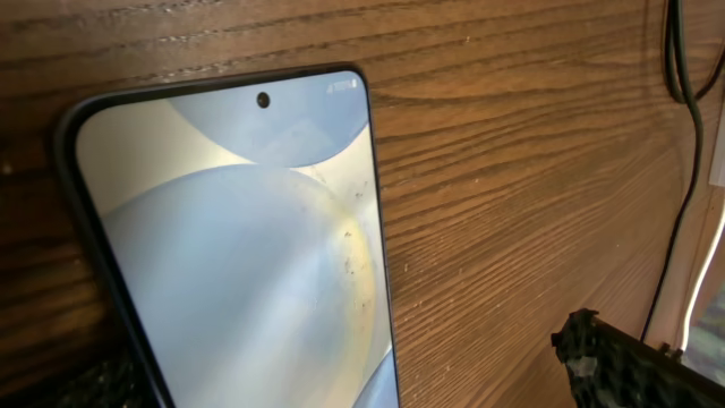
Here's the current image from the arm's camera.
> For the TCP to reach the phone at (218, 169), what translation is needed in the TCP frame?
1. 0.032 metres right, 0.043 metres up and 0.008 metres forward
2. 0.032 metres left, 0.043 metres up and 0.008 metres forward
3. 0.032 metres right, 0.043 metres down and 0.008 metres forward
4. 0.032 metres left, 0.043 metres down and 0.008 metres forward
2
